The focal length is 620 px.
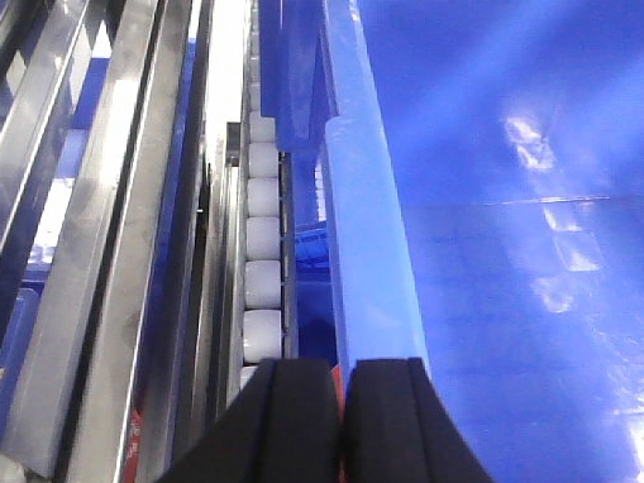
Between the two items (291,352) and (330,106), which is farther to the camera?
(291,352)

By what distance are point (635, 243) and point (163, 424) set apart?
322 mm

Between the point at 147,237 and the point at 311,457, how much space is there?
33.5cm

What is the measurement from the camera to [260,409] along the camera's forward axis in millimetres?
95

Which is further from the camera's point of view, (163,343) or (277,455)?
(163,343)

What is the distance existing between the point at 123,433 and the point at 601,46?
0.325 m

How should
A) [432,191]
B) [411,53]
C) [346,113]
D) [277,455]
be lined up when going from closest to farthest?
[277,455] < [346,113] < [411,53] < [432,191]

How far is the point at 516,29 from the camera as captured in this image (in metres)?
0.322

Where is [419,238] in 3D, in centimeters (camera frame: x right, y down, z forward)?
(6.4, -0.2, 41.4)

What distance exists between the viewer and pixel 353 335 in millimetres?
176

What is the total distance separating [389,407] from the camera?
9.4 cm

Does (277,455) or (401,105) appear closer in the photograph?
(277,455)

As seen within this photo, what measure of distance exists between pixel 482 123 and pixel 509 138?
0.026 m

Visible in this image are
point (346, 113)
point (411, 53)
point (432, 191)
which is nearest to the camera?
point (346, 113)

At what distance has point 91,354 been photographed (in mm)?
347

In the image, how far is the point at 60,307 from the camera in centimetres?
36.3

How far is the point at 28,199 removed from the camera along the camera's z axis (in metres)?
0.413

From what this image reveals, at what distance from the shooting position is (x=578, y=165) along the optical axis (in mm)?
416

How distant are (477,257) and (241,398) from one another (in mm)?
329

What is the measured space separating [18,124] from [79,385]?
21.3 cm

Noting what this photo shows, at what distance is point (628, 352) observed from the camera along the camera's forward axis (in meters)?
0.369

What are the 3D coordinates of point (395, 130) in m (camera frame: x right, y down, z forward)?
(0.044, -0.067, 0.377)

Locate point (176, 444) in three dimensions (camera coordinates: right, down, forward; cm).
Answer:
(-8.4, 11.7, 37.0)
